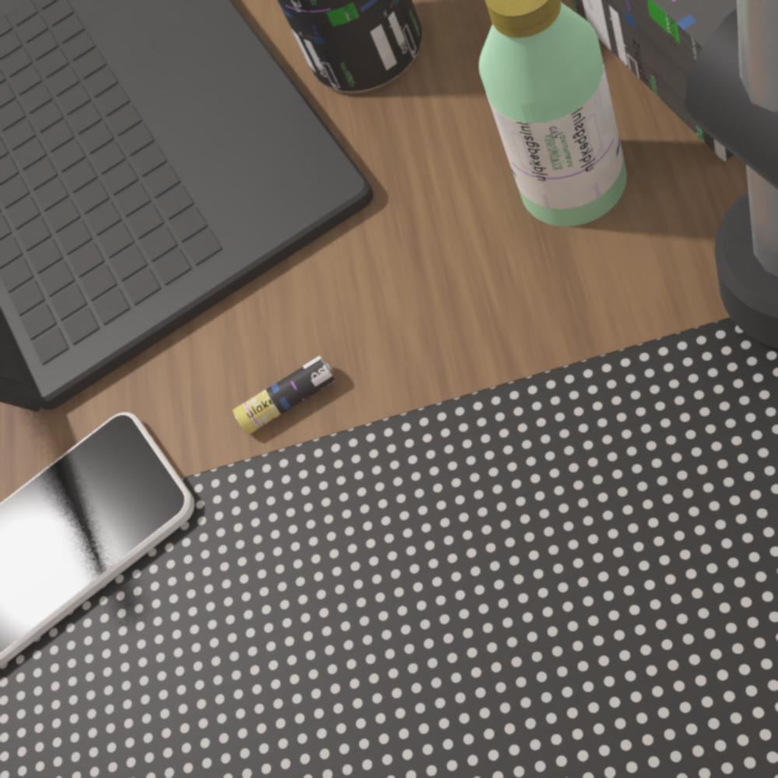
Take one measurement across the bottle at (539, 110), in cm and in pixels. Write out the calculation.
True size ≈ 5.2 cm
Endpoints: (495, 120), (609, 96)
Size in the image = √((609 - 495)² + (120 - 96)²) = 116 px
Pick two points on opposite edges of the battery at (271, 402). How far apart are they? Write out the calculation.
True size ≈ 5.1 cm
Endpoints: (239, 422), (330, 366)
Size in the image = √((330 - 239)² + (422 - 366)²) = 107 px
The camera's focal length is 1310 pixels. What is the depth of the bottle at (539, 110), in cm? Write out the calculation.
Distance from the camera = focal length × true size / size in the image = 1310 × 5.2 / 116 = 58.7 cm
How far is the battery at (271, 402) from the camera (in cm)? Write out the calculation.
Distance from the camera = focal length × true size / size in the image = 1310 × 5.1 / 107 = 62.4 cm
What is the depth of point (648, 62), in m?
0.65
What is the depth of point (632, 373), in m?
0.59
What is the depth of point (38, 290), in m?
0.70
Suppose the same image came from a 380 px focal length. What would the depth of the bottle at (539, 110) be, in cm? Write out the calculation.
Distance from the camera = focal length × true size / size in the image = 380 × 5.2 / 116 = 17.0 cm
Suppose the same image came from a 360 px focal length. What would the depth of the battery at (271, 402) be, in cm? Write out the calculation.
Distance from the camera = focal length × true size / size in the image = 360 × 5.1 / 107 = 17.2 cm
